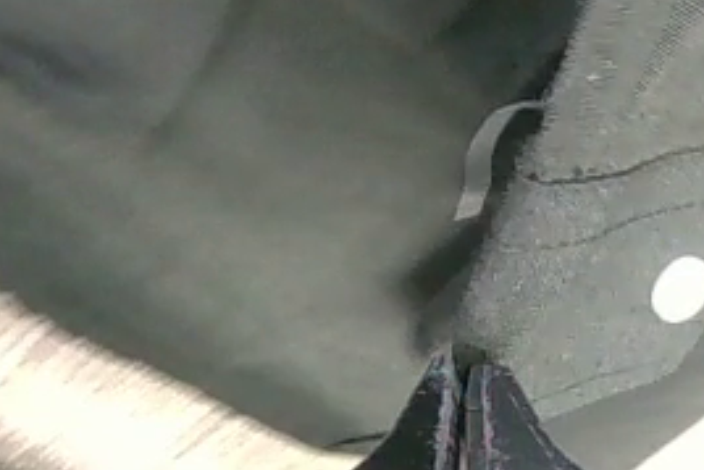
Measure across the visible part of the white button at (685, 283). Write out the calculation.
True size ≈ 1.4 cm
Opposite edges: (667, 320), (699, 257)
Size in the image = √((699 − 667)² + (320 − 257)²) = 71 px
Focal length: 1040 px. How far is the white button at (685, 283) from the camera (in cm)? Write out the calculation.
Depth = focal length × true size ÷ size in the image = 1040 × 1.4 ÷ 71 = 20.5 cm
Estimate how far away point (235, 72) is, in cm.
19.6
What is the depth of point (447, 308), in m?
0.24
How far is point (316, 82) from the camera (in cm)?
20.0
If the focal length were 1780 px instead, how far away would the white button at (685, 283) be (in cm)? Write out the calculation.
Depth = focal length × true size ÷ size in the image = 1780 × 1.4 ÷ 71 = 35.1 cm
